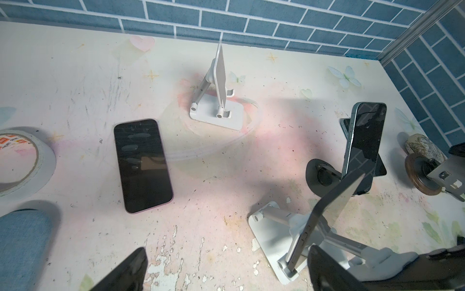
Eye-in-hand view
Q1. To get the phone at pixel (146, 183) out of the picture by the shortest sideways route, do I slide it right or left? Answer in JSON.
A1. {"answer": "left"}

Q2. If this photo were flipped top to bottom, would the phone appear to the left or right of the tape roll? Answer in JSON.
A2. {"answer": "right"}

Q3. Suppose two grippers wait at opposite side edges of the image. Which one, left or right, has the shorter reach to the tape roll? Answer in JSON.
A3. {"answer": "left"}

